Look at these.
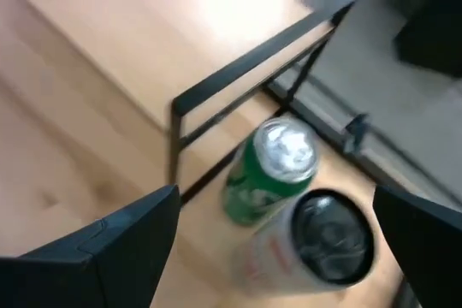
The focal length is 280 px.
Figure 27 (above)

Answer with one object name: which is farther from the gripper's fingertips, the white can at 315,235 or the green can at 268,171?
green can
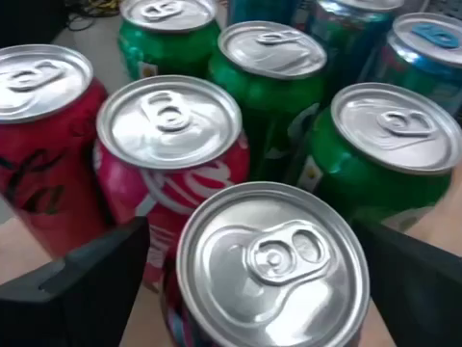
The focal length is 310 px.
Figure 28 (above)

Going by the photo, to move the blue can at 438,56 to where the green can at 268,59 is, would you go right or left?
left
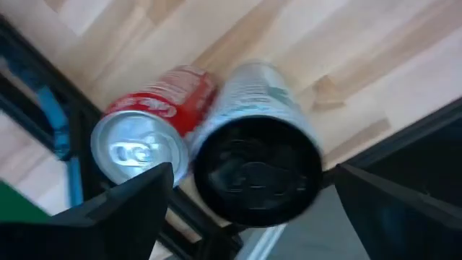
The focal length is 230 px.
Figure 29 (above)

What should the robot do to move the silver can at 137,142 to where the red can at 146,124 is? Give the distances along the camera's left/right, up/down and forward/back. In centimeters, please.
right: 1, then up: 1, then back: 0
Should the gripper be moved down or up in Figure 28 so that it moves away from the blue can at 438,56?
down
